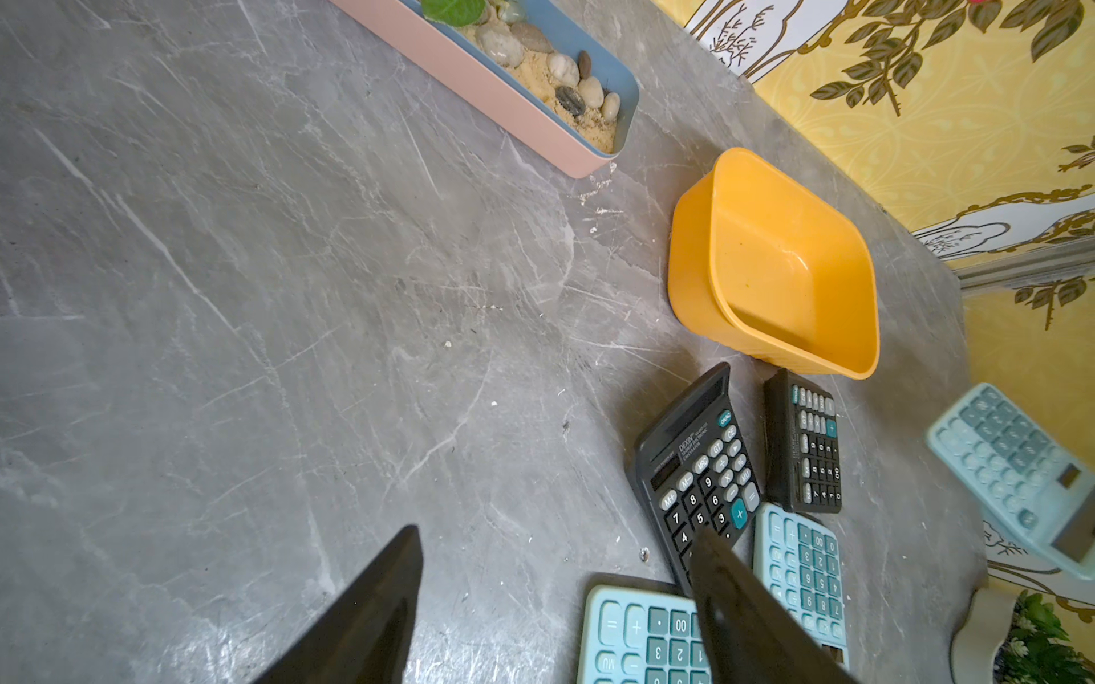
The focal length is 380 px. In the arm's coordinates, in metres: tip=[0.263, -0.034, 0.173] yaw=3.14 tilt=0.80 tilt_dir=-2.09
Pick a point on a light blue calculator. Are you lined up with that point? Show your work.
Light blue calculator: at (640, 632)
Where the gripper would land if it went straight down: (430, 470)
Gap right in the image ≈ 0.148 m
Gap up in the image ≈ -0.110 m
Image right, in the arm's axes = (cos(yaw), sin(yaw)) = (cos(3.14), sin(3.14)) = (-1.000, 0.002)
Image up, in the arm's axes = (-sin(yaw), cos(yaw)) = (-0.002, -1.000)
Move = gap right × image right + gap up × image up = 0.148 × (-1.000, 0.002) + (-0.110) × (-0.002, -1.000) = (-0.148, 0.110) m
Target = tip + move = (0.263, -0.034) + (-0.148, 0.110) = (0.115, 0.076) m
Distance to move = √((-0.148)² + 0.110²) = 0.184 m
Lined up (within 0.02 m)? 0.184 ≥ 0.02, so no
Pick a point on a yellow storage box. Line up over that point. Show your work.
Yellow storage box: at (770, 257)
Where the gripper would land if it went straight down: (430, 470)
Gap right in the image ≈ 0.364 m
Gap up in the image ≈ 0.197 m
Image right, in the arm's axes = (cos(yaw), sin(yaw)) = (cos(3.14), sin(3.14)) = (-1.000, 0.002)
Image up, in the arm's axes = (-sin(yaw), cos(yaw)) = (-0.002, -1.000)
Move = gap right × image right + gap up × image up = 0.364 × (-1.000, 0.002) + 0.197 × (-0.002, -1.000) = (-0.364, -0.196) m
Target = tip + move = (0.263, -0.034) + (-0.364, -0.196) = (-0.101, -0.230) m
Distance to move = √((-0.364)² + (-0.196)²) = 0.413 m
Lined up to begin with (within 0.02 m)? 0.413 ≥ 0.02, so no
